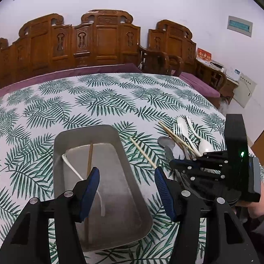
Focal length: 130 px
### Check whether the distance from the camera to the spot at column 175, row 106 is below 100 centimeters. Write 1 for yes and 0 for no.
1

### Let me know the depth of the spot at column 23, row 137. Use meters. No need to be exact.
0.25 meters.

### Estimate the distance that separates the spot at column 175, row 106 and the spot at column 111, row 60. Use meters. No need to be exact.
0.99 meters.

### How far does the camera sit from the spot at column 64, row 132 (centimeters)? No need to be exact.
22 centimeters.

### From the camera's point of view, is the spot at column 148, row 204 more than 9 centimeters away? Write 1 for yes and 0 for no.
1

